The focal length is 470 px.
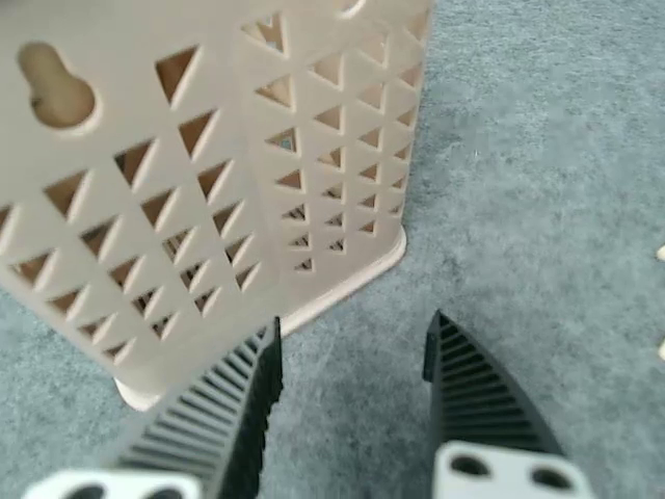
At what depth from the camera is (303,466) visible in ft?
0.53

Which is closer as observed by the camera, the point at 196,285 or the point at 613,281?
the point at 196,285

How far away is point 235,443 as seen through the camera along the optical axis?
8.3cm

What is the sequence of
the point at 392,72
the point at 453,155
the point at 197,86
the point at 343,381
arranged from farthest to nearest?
1. the point at 453,155
2. the point at 343,381
3. the point at 392,72
4. the point at 197,86

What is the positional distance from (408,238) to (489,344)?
0.188 feet

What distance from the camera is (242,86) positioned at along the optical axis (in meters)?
0.10

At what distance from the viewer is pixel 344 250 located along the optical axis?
6.97 inches

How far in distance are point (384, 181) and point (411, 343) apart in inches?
2.57

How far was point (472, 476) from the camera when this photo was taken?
7.2 cm

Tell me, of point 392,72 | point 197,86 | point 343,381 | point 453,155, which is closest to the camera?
point 197,86

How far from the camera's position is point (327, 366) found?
180 mm

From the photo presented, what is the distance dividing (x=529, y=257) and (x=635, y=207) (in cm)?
6.0

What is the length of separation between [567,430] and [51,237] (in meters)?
0.17

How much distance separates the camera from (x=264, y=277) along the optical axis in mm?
158

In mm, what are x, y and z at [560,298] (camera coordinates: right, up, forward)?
(94, -20, 191)

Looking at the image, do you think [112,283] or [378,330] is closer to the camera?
[112,283]

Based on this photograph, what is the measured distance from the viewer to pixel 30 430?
0.567ft

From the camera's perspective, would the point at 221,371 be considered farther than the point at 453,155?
No

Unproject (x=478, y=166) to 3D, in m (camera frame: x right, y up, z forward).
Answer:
(0.074, 0.040, 0.233)

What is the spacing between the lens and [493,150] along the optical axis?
0.24 meters

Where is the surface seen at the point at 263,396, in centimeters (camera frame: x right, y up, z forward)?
(-1.5, -3.3, 10.5)

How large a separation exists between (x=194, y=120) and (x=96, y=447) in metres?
0.13

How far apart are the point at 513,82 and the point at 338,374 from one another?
0.20m
